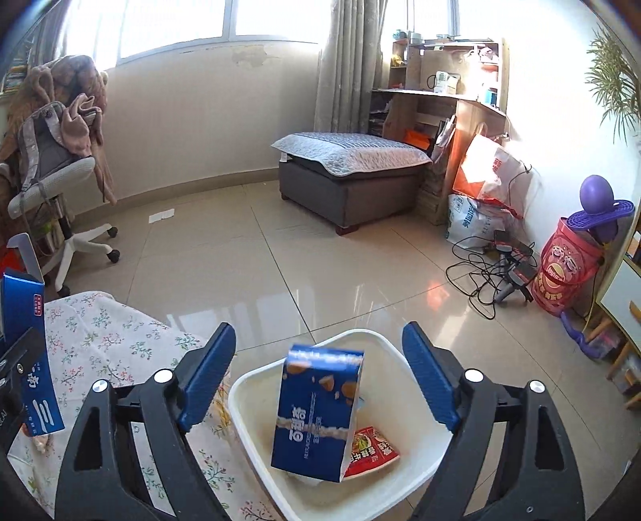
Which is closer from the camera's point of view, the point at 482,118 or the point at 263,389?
the point at 263,389

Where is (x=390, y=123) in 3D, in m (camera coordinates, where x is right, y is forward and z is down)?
(0.468, 1.418, -0.925)

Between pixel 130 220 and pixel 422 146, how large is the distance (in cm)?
191.5

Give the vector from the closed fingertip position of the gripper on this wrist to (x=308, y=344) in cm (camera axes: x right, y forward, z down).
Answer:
(-3.2, 49.9, 18.0)

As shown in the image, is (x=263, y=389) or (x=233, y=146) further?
(x=233, y=146)

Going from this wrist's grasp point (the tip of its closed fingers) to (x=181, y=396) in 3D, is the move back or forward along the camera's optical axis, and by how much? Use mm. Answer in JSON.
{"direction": "back", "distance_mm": 65}

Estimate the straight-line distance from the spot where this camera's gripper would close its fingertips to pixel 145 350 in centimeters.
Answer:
30.8

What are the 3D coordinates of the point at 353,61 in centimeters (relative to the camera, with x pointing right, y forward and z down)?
(21.4, 119.0, -128.5)

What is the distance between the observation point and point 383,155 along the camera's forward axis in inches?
38.36

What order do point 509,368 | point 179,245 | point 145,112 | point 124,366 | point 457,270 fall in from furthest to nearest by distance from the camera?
1. point 145,112
2. point 179,245
3. point 457,270
4. point 509,368
5. point 124,366

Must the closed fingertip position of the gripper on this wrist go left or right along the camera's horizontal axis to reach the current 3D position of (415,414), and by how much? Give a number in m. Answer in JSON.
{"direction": "right", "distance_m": 0.135}

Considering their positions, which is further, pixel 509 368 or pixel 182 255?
pixel 182 255

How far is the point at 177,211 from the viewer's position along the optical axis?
1283mm

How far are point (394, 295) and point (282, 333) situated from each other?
0.379 metres

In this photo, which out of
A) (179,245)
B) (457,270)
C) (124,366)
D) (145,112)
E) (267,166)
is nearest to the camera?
(124,366)

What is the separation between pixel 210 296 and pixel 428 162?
3.738 ft

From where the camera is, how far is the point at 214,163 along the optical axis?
1.504 metres

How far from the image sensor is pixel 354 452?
0.330m

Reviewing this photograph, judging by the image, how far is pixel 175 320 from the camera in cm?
65.3

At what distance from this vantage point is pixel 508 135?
0.874 m

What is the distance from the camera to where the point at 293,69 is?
4.314 ft

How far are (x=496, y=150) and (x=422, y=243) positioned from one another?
584 millimetres

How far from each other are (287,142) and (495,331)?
1.271 meters

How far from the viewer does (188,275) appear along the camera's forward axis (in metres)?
0.829

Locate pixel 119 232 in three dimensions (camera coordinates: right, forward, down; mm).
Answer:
(-1175, 1081, -174)

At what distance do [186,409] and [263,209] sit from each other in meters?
1.304

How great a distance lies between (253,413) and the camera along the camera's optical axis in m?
0.282
